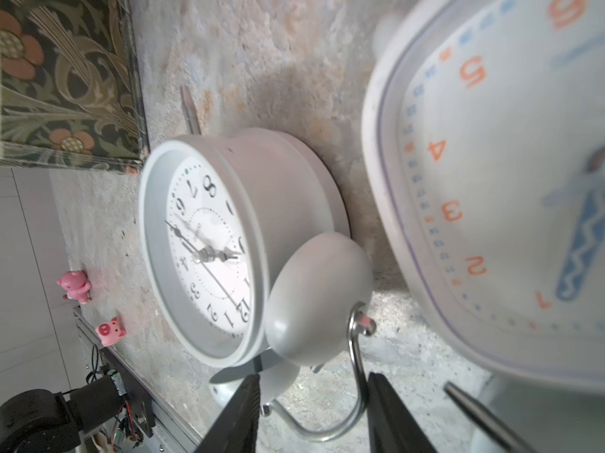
lateral offset of the white twin-bell alarm clock located at (206, 251) from the gripper fingers? A rough figure will do. Answer in a sentence. Answer: That's 6 cm to the left.
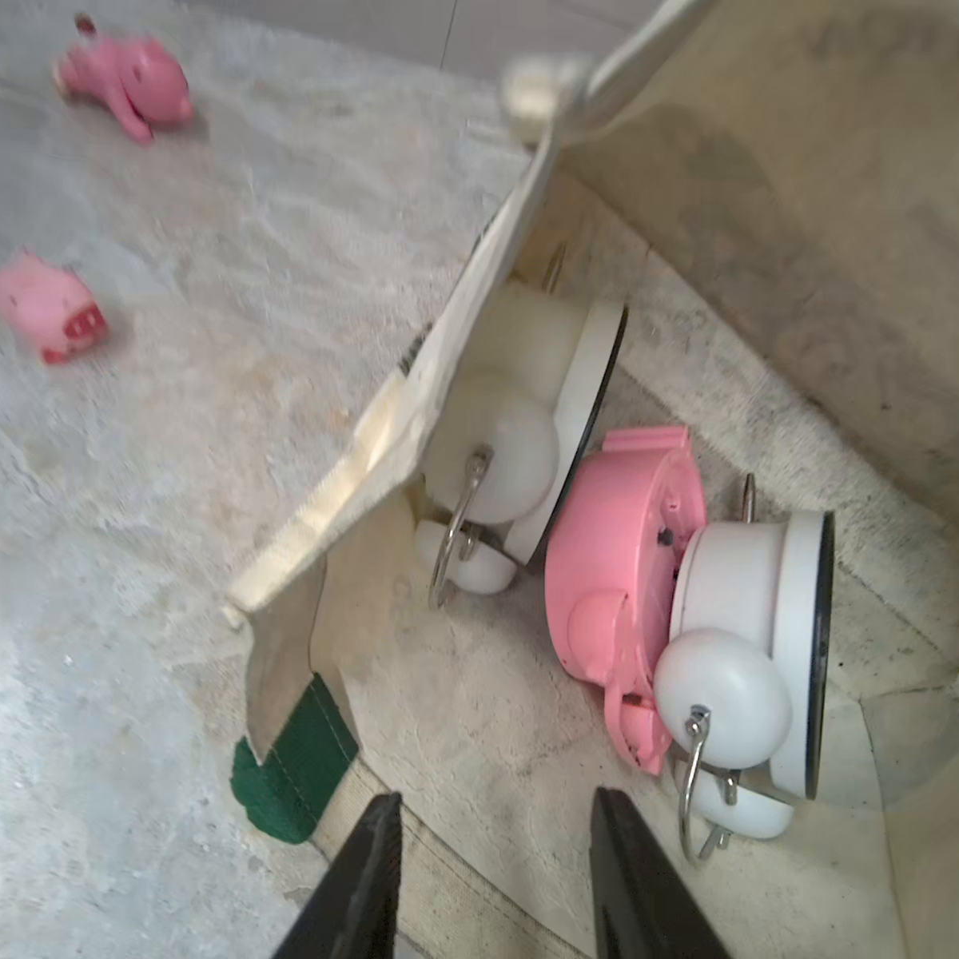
lateral offset of the white twin-bell clock located at (750, 597) from the gripper fingers? A rough figure will do. Answer in a sentence. Answer: That's 10 cm to the right.
